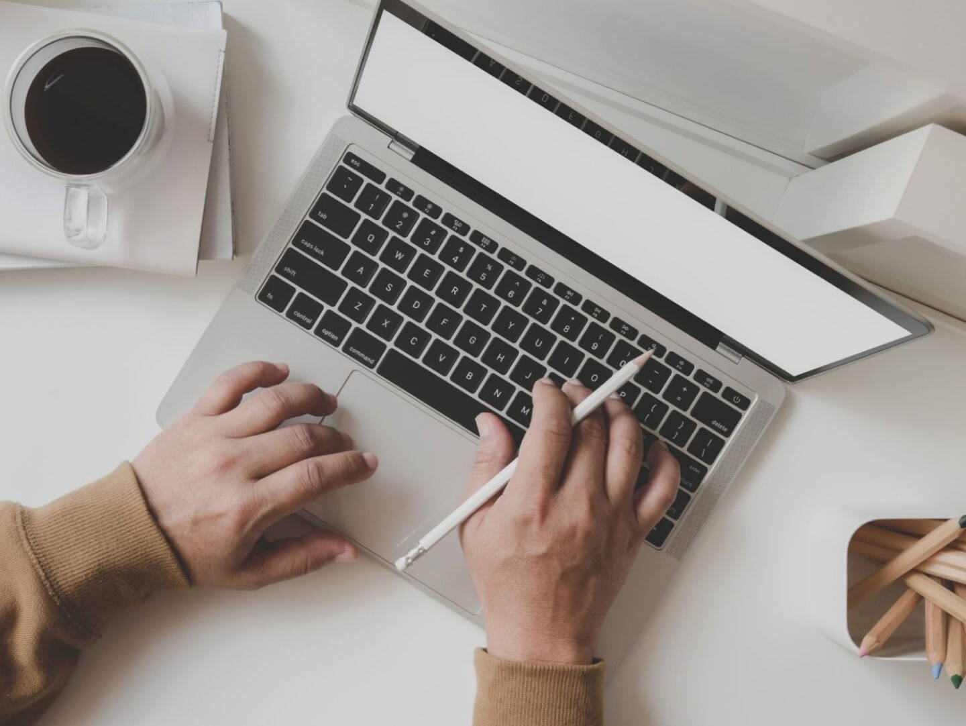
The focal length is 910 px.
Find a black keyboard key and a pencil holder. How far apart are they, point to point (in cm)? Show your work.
Black keyboard key: pixel (435, 392), depth ≈ 50.3 cm
Pencil holder: pixel (847, 574), depth ≈ 53.3 cm
Difference across the image ≈ 26.3 cm
Depth difference = 53.3 − 50.3 = 3.0 cm
Distance = √(difference across the image² + depth difference²) = √(26.3² + 3.0²) = 26.5 cm
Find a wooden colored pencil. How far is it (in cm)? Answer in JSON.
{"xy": [935, 637], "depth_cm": 49.5}
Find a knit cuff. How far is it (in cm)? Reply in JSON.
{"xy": [100, 550], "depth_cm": 46.8}
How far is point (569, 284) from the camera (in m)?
0.51
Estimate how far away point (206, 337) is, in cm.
50.1
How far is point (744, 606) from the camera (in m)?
0.54
